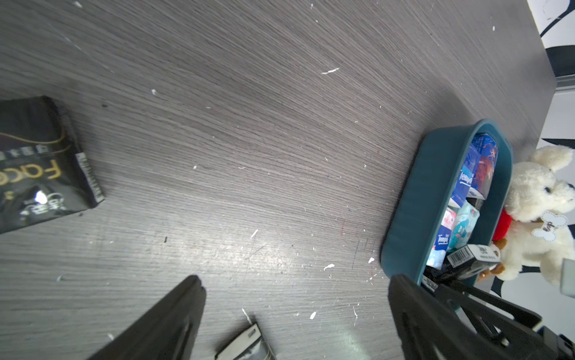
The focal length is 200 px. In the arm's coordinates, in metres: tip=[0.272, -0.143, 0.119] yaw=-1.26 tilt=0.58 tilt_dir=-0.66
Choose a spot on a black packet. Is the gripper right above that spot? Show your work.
Black packet: pixel (248, 346)
Going straight down, the gripper lands at: (238, 215)
Error right in the picture ≈ 0.001 m
Error up in the picture ≈ -0.118 m
Picture right, in the arm's axes = (cos(yaw), sin(yaw)) = (cos(-1.26), sin(-1.26)) = (0.306, -0.952)
Picture up, in the arm's axes = (-sin(yaw), cos(yaw)) = (0.952, 0.306)
Move = error right × picture right + error up × picture up = 0.001 × (0.306, -0.952) + (-0.118) × (0.952, 0.306) = (-0.112, -0.037) m
Goal = tip + move = (0.272, -0.143) + (-0.112, -0.037) = (0.160, -0.180) m
Length of the move = √((-0.112)² + (-0.037)²) = 0.118 m
Lined up (within 0.02 m)? 0.118 ≥ 0.02, so no
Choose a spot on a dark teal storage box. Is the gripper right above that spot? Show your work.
Dark teal storage box: pixel (434, 174)
Going straight down, the gripper lands at: (238, 215)
Error right in the picture ≈ 0.234 m
Error up in the picture ≈ 0.023 m
Picture right, in the arm's axes = (cos(yaw), sin(yaw)) = (cos(-1.26), sin(-1.26)) = (0.306, -0.952)
Picture up, in the arm's axes = (-sin(yaw), cos(yaw)) = (0.952, 0.306)
Move = error right × picture right + error up × picture up = 0.234 × (0.306, -0.952) + 0.023 × (0.952, 0.306) = (0.093, -0.216) m
Goal = tip + move = (0.272, -0.143) + (0.093, -0.216) = (0.365, -0.359) m
Length of the move = √(0.093² + (-0.216)²) = 0.235 m
Lined up (within 0.02 m)? 0.235 ≥ 0.02, so no
